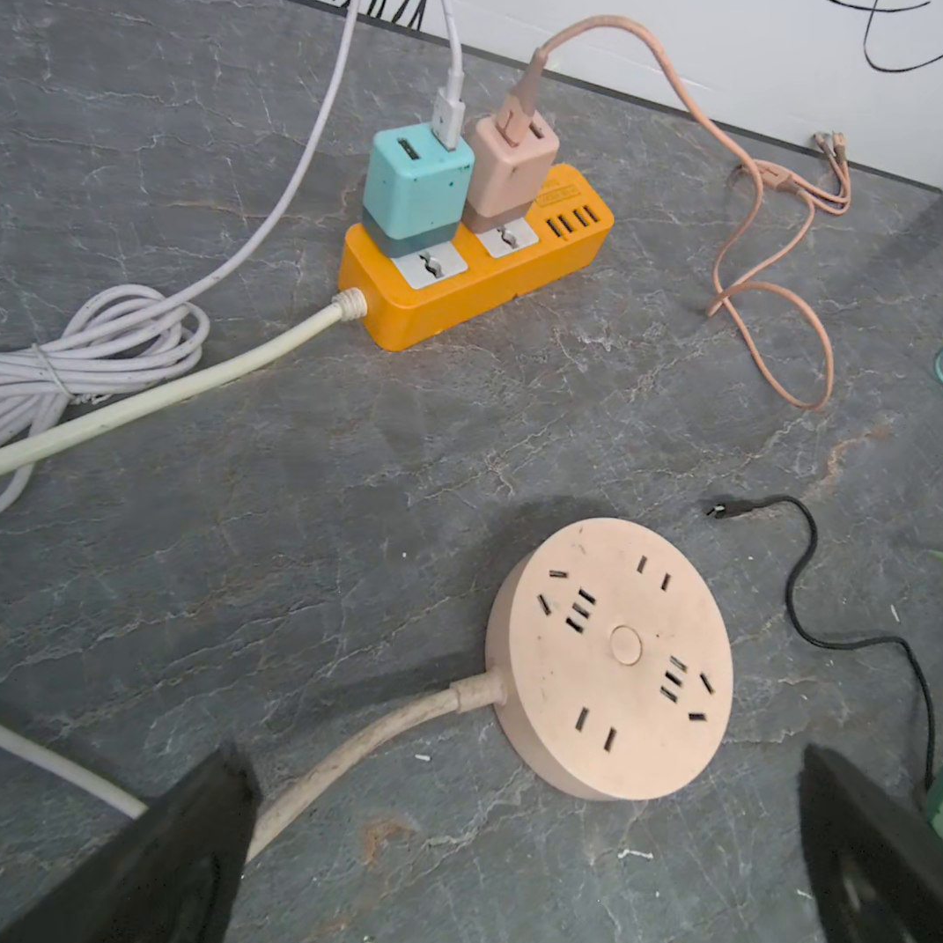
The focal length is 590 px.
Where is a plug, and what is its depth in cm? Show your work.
Position in the image: (418, 173)
Opposite edges: (367, 184), (464, 200)
Apparent size = √((464 - 367)² + (200 - 184)²) = 98 px
Actual size ≈ 4.2 cm
Depth = focal length × actual size / apparent size = 590 × 4.2 / 98 = 25.3 cm
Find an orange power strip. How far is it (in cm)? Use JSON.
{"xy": [570, 220], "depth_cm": 33.4}
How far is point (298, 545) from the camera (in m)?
0.23
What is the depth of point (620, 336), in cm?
35.1
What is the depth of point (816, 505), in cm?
35.0
